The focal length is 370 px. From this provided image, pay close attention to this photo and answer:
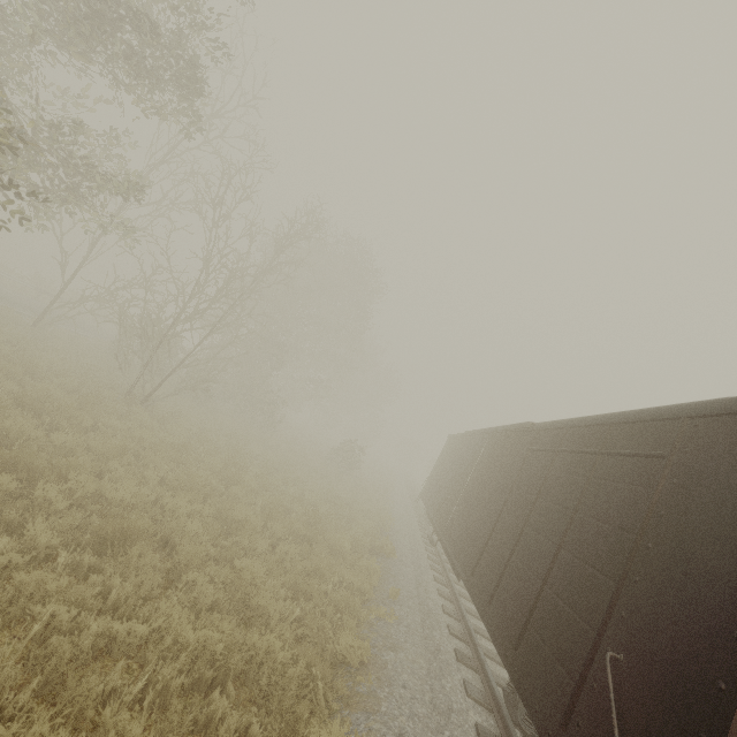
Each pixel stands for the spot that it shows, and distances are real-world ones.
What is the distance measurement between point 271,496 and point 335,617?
524 centimetres

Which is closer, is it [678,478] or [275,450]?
[678,478]

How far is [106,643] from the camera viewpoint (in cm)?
423

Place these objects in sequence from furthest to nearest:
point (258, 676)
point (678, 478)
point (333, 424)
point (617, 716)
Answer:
point (333, 424), point (258, 676), point (678, 478), point (617, 716)

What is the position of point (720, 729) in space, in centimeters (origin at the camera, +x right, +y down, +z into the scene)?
(217, 223, 228)

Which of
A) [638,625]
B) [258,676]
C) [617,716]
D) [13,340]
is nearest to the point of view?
[617,716]

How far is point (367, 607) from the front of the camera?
788 centimetres

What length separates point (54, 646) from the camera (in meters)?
3.74

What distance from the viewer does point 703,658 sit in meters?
2.57

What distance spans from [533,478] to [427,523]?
11.4 metres

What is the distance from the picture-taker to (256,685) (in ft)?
14.9

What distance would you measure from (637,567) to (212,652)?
4.72 m

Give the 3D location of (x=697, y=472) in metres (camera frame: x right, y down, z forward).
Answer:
(3.03, 0.96, 3.39)

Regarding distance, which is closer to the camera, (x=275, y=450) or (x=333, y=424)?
(x=275, y=450)

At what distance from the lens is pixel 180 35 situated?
932cm

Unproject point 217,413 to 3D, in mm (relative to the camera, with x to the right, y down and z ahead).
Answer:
(-7975, 2395, 19406)

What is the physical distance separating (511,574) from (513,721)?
5.75ft

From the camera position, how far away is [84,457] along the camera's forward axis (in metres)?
7.72

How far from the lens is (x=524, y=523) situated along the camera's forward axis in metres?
6.17

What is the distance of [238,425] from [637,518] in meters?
20.6

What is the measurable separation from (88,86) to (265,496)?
13413 millimetres
